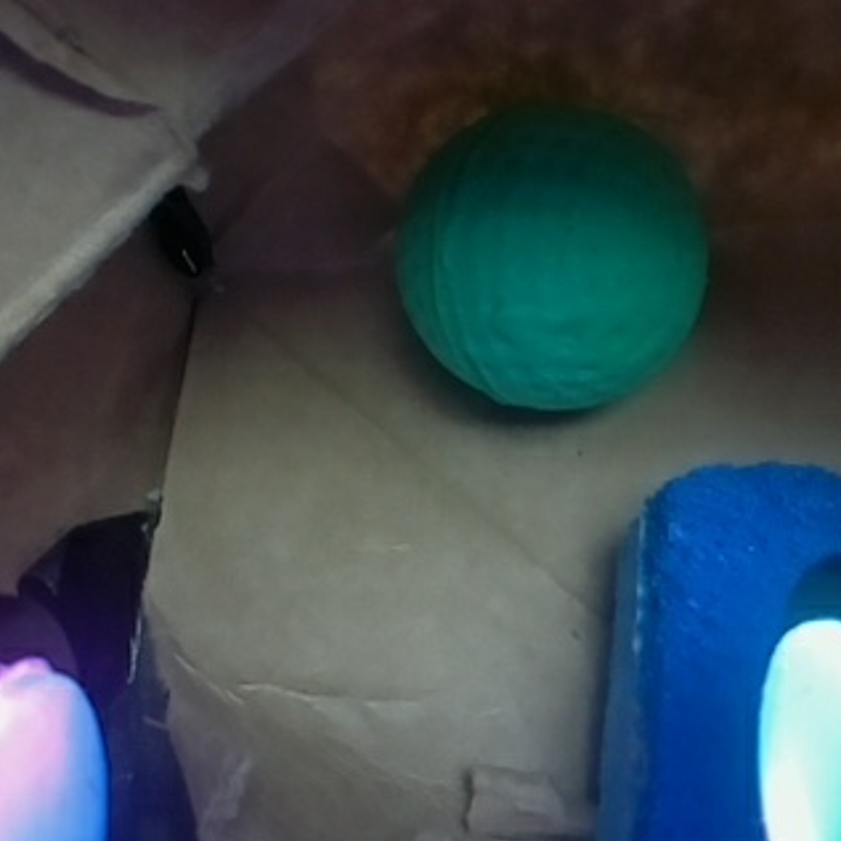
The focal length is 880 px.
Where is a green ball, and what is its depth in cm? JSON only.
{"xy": [553, 253], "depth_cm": 10.2}
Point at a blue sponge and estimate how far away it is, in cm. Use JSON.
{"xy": [720, 672], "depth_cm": 8.4}
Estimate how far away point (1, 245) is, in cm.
7.5
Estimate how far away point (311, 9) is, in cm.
9.0
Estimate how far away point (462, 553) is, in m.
0.116
